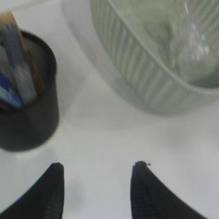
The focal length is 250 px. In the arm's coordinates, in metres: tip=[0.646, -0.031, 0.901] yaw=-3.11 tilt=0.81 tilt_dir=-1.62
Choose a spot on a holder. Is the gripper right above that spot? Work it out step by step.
Holder: pixel (27, 127)
Where the gripper would land: (83, 206)
Error right in the picture ≈ -0.049 m
Error up in the picture ≈ 0.052 m
Picture right, in the arm's axes = (cos(yaw), sin(yaw)) = (cos(-3.11), sin(-3.11)) = (-1.000, -0.032)
Picture up, in the arm's axes = (-sin(yaw), cos(yaw)) = (0.032, -1.000)
Move = error right × picture right + error up × picture up = -0.049 × (-1.000, -0.032) + 0.052 × (0.032, -1.000) = (0.051, -0.050) m
New position = tip + move = (0.646, -0.031) + (0.051, -0.050) = (0.697, -0.081) m
Length of the move = √(0.051² + (-0.050)²) = 0.071 m
Lined up (within 0.02 m)? 0.071 ≥ 0.02, so no
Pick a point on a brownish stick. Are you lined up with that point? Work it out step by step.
Brownish stick: pixel (6, 19)
Where the gripper would land: (83, 206)
Error right in the picture ≈ -0.063 m
Error up in the picture ≈ 0.115 m
Picture right, in the arm's axes = (cos(yaw), sin(yaw)) = (cos(-3.11), sin(-3.11)) = (-1.000, -0.032)
Picture up, in the arm's axes = (-sin(yaw), cos(yaw)) = (0.032, -1.000)
Move = error right × picture right + error up × picture up = -0.063 × (-1.000, -0.032) + 0.115 × (0.032, -1.000) = (0.067, -0.113) m
New position = tip + move = (0.646, -0.031) + (0.067, -0.113) = (0.713, -0.144) m
Length of the move = √(0.067² + (-0.113)²) = 0.131 m
Lined up (within 0.02 m)? 0.131 ≥ 0.02, so no
